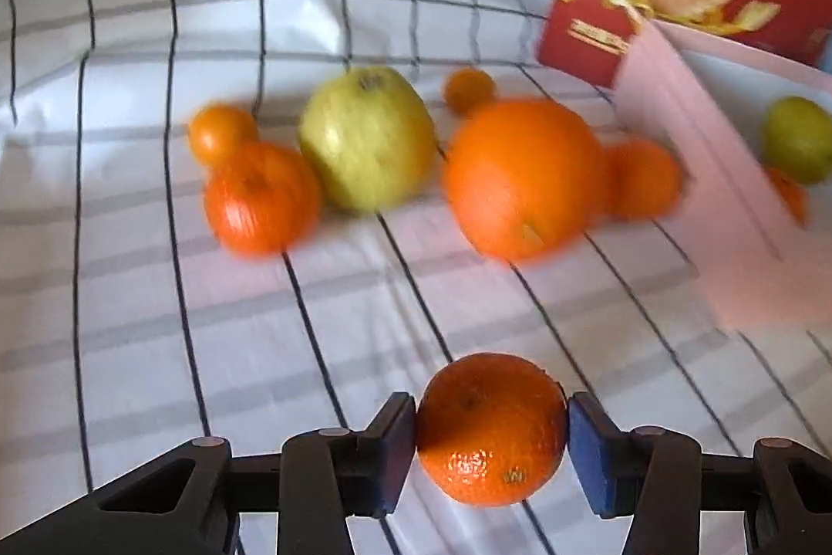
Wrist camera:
To touch the small mandarin at (490, 452), would the camera have to travel farther than the yellow-green fruit at (368, 140) is from it?
No
Assuming the yellow-green fruit at (368, 140) and the small mandarin at (490, 452) were identical in real size, which would cover fewer pixels, the yellow-green fruit at (368, 140) or the small mandarin at (490, 452)?
The yellow-green fruit
